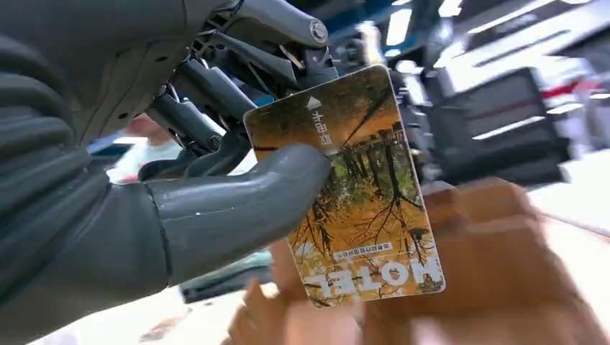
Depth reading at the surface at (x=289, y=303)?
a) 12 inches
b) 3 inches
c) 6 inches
a)
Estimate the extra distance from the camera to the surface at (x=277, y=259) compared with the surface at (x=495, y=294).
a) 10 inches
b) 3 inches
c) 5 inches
b)
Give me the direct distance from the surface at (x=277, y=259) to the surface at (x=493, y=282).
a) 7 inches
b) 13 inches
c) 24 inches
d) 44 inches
a)
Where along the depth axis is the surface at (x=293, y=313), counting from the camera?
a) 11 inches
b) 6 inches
a)
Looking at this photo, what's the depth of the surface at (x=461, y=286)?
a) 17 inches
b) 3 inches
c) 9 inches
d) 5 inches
c)
